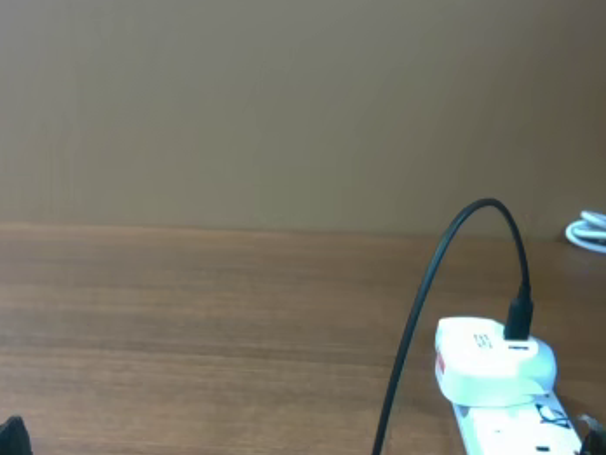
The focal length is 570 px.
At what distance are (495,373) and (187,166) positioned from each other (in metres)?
0.40

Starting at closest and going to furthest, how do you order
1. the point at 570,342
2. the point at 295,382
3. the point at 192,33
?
the point at 295,382 → the point at 570,342 → the point at 192,33

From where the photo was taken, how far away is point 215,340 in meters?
0.44

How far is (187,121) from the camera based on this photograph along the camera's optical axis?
0.60 m

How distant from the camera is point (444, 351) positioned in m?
0.35

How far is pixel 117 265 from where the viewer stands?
554 mm

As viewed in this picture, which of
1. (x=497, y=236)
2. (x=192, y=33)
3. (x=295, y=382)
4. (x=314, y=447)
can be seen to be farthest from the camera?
(x=497, y=236)

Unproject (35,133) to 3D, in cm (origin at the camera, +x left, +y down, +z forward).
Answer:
(28.4, -10.0, 60.4)

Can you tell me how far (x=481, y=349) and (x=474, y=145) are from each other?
1.053 feet

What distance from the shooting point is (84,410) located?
1.197 ft

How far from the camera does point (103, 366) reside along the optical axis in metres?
0.41

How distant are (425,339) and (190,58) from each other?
1.166ft

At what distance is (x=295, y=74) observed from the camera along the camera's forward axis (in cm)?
57.9

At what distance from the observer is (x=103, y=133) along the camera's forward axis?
60.4cm

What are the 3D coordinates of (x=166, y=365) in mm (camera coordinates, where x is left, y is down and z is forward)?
(100, 101, 411)

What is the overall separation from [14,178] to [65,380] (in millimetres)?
321

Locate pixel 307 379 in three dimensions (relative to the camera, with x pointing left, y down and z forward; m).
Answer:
(-0.003, 0.109, 0.404)

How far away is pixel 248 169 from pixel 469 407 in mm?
365

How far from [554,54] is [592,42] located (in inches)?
1.50

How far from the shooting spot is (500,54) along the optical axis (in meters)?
0.57

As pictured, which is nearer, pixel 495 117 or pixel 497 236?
pixel 495 117

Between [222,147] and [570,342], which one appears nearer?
[570,342]

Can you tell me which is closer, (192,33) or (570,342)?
(570,342)
